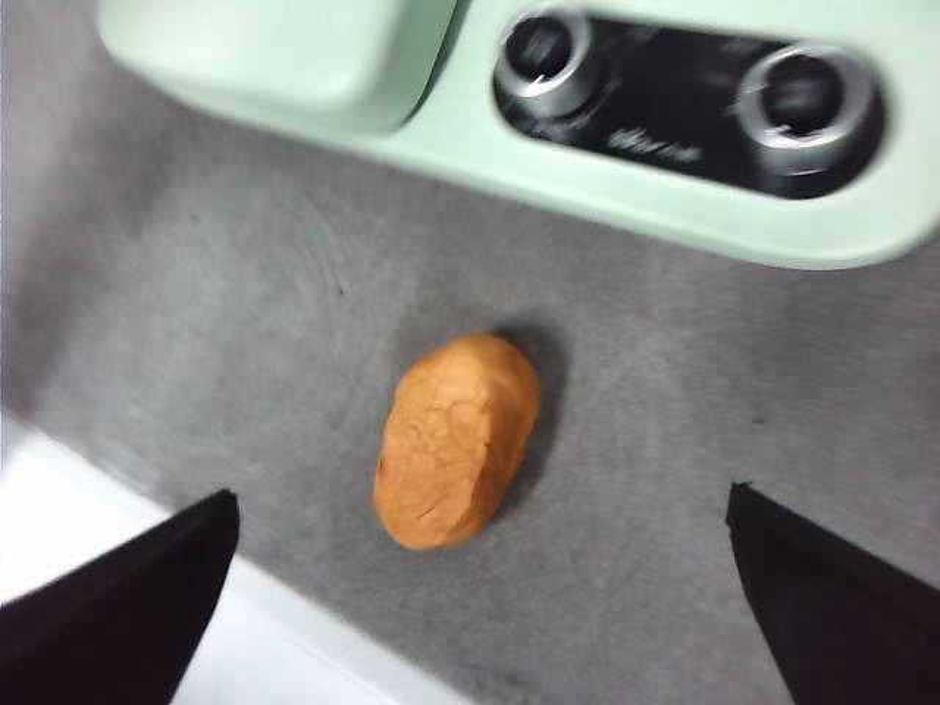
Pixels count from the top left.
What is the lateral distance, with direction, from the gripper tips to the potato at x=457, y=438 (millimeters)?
left by 10 millimetres
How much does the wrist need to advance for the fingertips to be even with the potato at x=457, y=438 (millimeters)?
~117 millimetres
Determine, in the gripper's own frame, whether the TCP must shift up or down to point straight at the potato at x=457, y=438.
down
